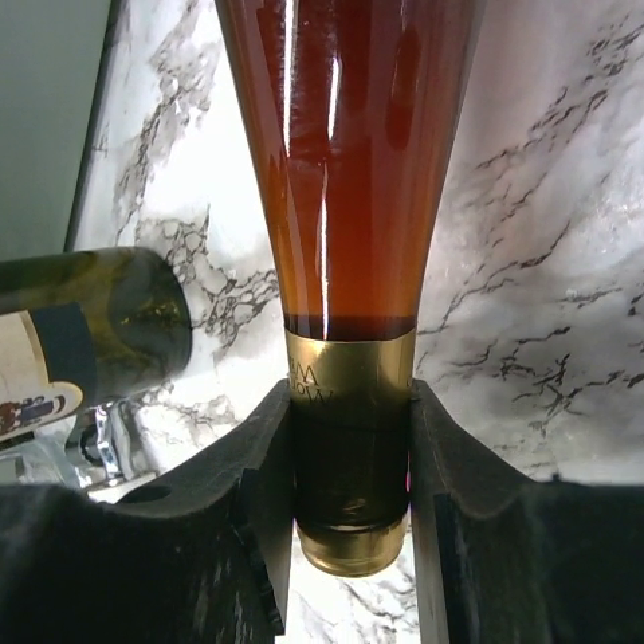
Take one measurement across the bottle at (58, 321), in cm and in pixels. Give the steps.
Actual size ≈ 6.9 cm
Edge pixels: (50, 257), (71, 413)
Apparent size = √((71 − 50)² + (413 − 257)²) = 157 px
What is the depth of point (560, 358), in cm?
14.4
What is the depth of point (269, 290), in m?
0.216
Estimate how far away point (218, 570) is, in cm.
7.2
